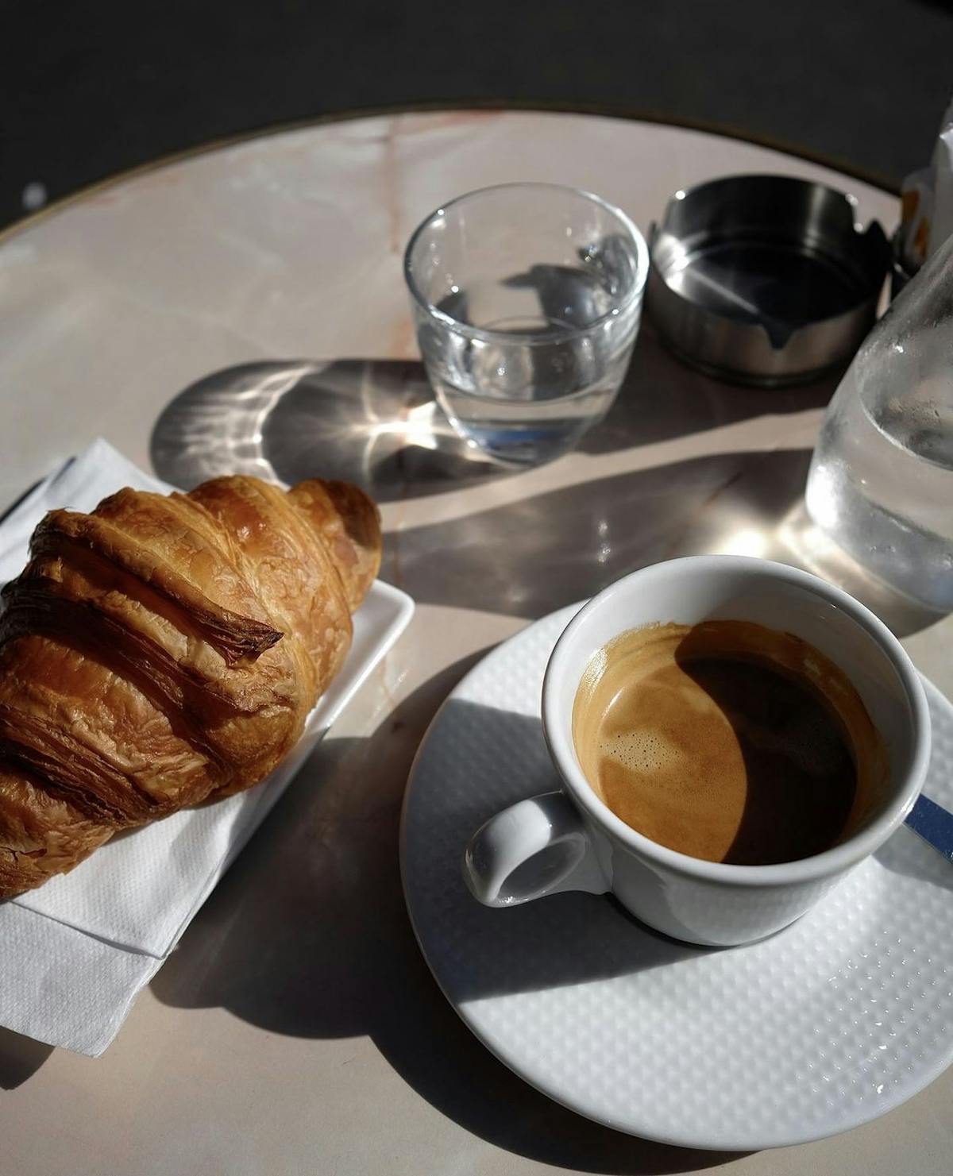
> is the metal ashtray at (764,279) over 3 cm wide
Yep
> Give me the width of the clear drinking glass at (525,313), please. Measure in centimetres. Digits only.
8
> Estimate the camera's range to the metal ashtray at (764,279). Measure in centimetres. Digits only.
48
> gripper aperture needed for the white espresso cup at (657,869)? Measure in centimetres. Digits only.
7
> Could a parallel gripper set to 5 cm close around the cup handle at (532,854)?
Yep
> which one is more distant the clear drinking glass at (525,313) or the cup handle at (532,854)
clear drinking glass
